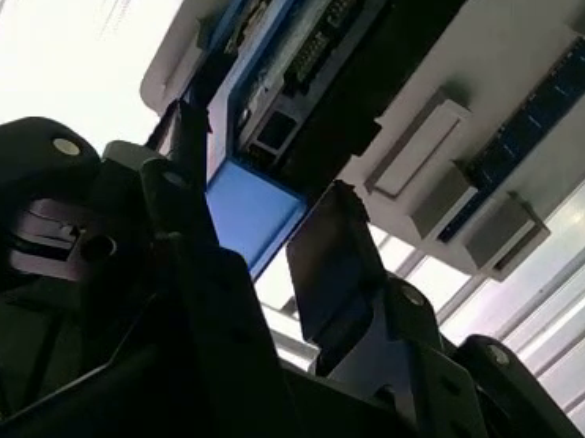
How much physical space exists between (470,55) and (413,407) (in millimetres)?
228

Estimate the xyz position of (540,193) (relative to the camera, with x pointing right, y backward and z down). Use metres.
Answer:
(0.123, -0.329, -0.013)

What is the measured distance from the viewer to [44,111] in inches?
11.38

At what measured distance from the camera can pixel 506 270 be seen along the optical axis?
1.060ft

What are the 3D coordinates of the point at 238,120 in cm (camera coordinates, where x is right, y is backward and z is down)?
(-1.2, -14.2, -2.2)

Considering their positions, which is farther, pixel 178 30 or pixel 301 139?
pixel 178 30

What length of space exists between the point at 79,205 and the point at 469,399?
0.066 meters

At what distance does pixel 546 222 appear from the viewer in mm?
348

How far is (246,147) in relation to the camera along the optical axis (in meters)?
0.135

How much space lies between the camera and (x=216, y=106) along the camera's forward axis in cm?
16.2

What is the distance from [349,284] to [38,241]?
6.1cm

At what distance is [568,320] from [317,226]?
0.290 meters

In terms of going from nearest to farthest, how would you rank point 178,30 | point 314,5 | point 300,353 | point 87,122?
point 314,5 < point 178,30 < point 87,122 < point 300,353

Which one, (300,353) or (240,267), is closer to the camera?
(240,267)

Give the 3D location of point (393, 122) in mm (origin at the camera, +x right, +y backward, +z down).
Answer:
(46, -298, -45)

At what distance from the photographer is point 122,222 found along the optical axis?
10.2 centimetres

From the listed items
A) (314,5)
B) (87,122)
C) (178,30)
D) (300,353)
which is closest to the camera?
(314,5)

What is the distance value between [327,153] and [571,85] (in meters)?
0.184

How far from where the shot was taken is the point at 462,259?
0.344 m

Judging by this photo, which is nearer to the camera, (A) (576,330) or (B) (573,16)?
(B) (573,16)

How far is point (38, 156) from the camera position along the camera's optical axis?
9.5 centimetres

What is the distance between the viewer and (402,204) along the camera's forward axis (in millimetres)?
319

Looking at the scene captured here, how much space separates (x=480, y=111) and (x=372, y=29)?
188 mm
